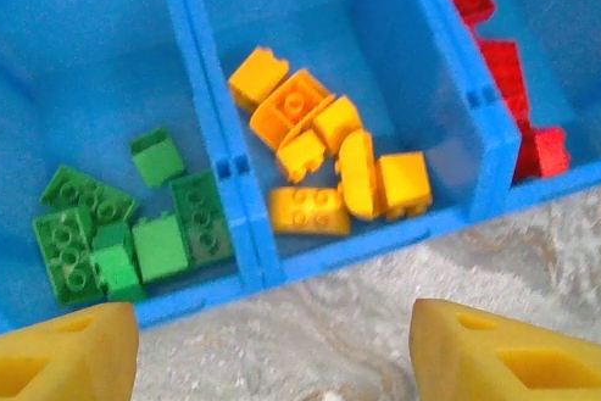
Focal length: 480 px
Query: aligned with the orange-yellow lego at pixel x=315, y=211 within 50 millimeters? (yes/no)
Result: no
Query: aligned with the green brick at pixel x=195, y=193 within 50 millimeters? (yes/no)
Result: no
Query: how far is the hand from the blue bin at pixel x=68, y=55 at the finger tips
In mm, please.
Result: The fingertips are 347 millimeters from the blue bin at pixel x=68, y=55.
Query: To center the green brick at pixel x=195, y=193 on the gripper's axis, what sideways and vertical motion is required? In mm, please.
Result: In the end effector's frame, pointing the fingers straight at the green brick at pixel x=195, y=193 calls for a shift of 55 millimeters to the left and 109 millimeters down.
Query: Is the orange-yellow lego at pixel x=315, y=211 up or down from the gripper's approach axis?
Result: In the tool frame, pointing straight at the orange-yellow lego at pixel x=315, y=211 requires the gripper to move down.
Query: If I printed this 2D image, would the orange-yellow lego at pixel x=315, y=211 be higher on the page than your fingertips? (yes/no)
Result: Yes.
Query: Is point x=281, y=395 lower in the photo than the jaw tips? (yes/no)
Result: Yes.
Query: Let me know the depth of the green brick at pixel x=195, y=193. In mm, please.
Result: Close to 351 millimeters.
